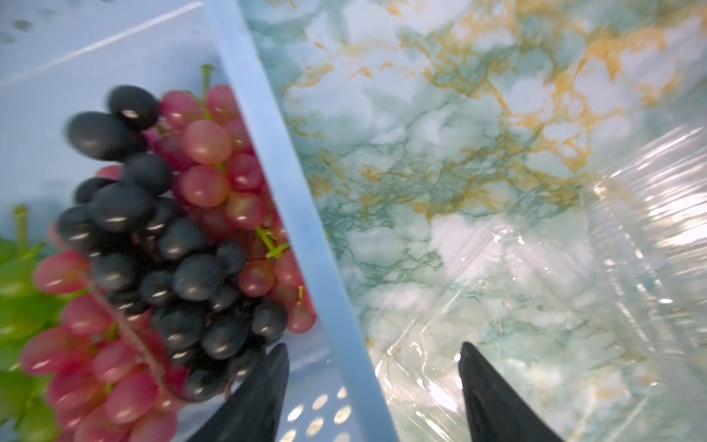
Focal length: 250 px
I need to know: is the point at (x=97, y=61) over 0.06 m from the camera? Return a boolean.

True

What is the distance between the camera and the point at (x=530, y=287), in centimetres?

16.2 cm.

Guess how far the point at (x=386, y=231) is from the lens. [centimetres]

15.8 cm.

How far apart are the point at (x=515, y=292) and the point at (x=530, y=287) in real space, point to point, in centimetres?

1.0 cm.

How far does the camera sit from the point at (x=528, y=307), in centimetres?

16.2 cm.

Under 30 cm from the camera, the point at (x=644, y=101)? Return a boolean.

True

